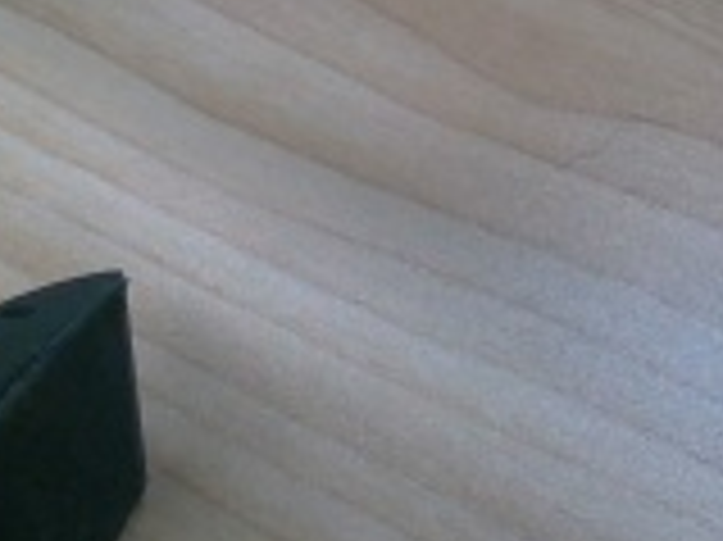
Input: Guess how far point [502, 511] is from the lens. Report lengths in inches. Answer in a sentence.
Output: That's 2.8in.
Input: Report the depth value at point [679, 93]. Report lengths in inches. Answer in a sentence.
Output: I'd estimate 3.2in.
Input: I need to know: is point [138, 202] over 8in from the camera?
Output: no
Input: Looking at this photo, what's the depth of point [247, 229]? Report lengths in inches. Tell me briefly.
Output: Close to 3.2in.
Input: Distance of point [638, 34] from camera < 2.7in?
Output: no
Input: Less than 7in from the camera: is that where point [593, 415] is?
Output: yes
